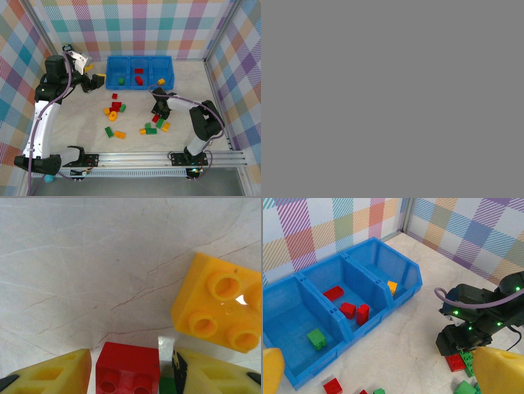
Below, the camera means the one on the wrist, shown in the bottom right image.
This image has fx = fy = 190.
distance from camera to the tray located at (272, 293) - 489 mm
the tray located at (272, 293) - width - 247 mm
physical length of the tray located at (272, 293) - 452 mm
